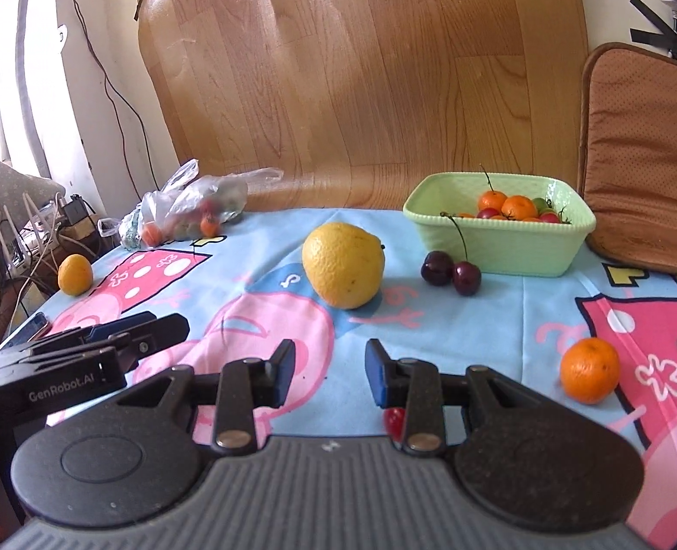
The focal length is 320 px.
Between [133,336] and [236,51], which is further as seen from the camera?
[236,51]

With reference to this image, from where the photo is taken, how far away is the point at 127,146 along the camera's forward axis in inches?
24.71

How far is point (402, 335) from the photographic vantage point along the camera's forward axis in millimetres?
215

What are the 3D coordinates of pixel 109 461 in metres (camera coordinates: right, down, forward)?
(-0.042, 0.035, 0.041)

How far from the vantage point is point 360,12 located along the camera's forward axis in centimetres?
31.1

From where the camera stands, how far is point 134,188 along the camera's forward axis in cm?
67.8

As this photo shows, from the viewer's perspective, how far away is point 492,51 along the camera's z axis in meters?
0.281

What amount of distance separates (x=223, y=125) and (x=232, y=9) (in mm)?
222

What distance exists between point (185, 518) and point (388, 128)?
0.457m

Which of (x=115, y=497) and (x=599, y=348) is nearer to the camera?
(x=115, y=497)

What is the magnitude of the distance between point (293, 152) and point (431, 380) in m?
0.489

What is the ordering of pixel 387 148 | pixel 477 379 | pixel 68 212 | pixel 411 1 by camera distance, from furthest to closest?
pixel 68 212
pixel 387 148
pixel 411 1
pixel 477 379

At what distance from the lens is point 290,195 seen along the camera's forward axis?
52.0cm

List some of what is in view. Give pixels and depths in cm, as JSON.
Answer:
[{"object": "pale green ribbed plastic basket", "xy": [501, 253], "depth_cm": 23.5}, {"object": "small orange mandarin", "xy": [589, 370], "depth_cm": 12.4}, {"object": "large yellow citrus", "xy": [343, 264], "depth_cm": 21.6}]

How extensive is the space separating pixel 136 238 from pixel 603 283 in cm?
62.6

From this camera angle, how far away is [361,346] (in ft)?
0.701

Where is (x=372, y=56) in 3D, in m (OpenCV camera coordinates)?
(0.045, -0.280, 0.346)

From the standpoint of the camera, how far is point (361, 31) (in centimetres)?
32.8
